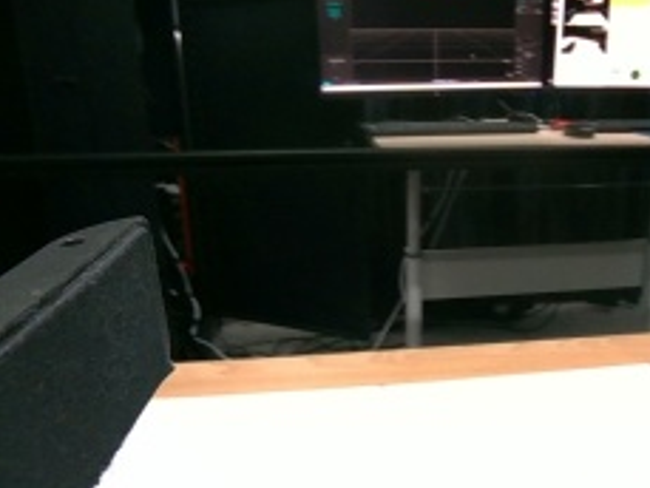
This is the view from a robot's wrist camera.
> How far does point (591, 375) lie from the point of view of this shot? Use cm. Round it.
Roughly 42 cm.
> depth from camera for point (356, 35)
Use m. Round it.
I'd estimate 1.68 m.
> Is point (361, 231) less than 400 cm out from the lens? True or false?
True
